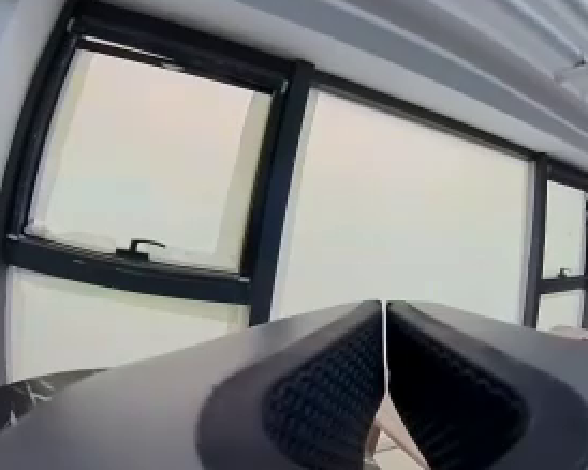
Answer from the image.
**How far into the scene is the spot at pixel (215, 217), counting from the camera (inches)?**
48.7 inches.

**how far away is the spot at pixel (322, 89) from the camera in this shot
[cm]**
124.5 centimeters.

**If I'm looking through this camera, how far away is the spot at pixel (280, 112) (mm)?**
1177 millimeters.

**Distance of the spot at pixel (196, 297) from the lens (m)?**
1.187 meters.

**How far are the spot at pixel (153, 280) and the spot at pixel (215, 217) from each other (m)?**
0.303 meters.

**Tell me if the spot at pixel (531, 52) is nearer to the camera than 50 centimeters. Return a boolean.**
False

